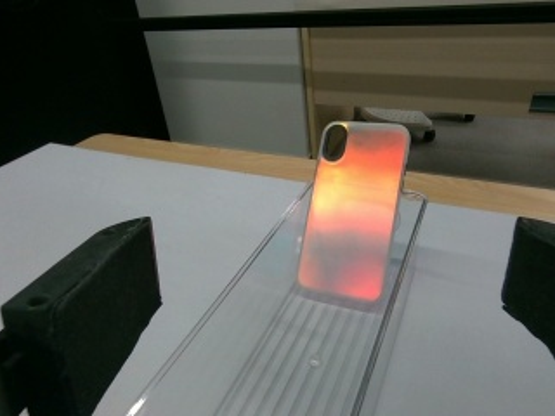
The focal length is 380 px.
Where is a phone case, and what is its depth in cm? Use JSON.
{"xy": [346, 243], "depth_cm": 30.4}
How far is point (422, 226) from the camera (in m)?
0.38
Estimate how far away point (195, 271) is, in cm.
35.6
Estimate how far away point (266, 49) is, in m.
1.48
